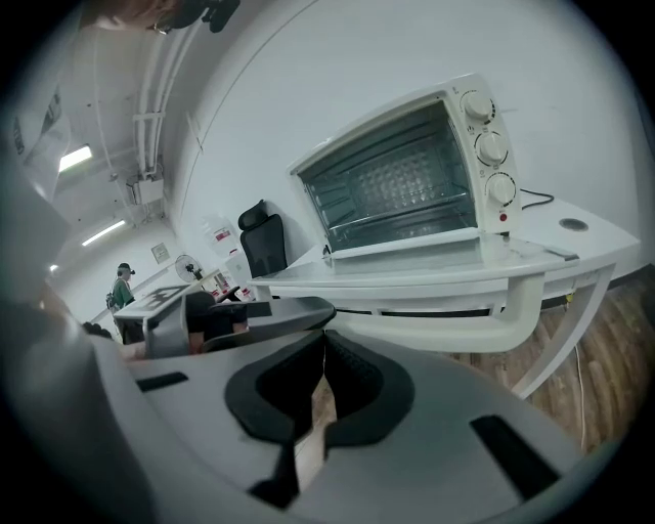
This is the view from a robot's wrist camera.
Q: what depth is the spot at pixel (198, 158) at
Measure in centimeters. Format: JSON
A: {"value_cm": 133.8}
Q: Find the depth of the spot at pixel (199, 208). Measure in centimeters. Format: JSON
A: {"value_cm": 185.5}
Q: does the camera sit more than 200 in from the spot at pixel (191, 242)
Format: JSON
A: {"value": false}
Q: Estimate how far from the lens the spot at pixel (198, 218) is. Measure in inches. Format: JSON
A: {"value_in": 80.4}
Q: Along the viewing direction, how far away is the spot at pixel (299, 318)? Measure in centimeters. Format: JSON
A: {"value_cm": 10.7}
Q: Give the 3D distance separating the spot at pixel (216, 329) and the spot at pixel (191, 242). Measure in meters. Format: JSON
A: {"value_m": 4.108}
